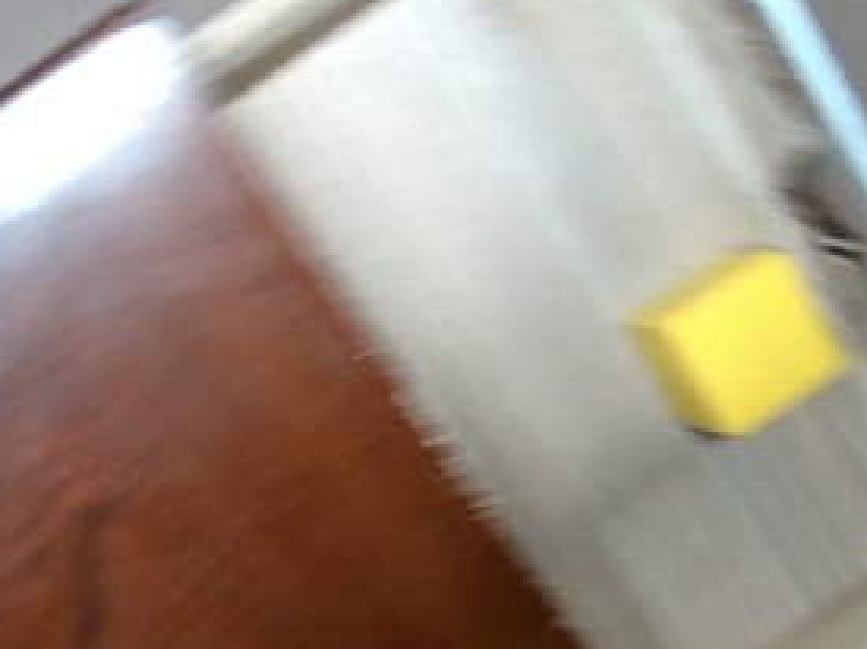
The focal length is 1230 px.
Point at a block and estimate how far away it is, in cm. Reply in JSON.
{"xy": [742, 338], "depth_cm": 43.9}
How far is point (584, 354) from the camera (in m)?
0.47
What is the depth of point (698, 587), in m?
0.49
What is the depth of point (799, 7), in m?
0.57
